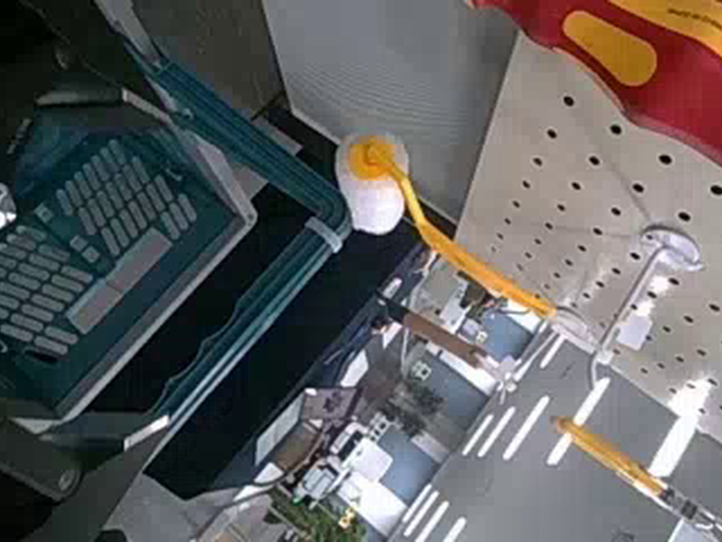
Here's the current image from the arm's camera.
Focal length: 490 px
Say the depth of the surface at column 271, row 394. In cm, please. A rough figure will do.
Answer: Around 154 cm.
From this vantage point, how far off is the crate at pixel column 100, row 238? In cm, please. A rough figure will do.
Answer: 38 cm, roughly.
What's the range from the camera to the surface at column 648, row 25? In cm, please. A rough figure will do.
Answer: Roughly 11 cm.
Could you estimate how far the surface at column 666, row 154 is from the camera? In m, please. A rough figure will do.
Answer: Close to 0.24 m.
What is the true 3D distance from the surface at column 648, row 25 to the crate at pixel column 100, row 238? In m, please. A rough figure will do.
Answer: Approximately 0.37 m.
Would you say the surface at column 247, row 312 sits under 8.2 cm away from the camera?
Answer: no
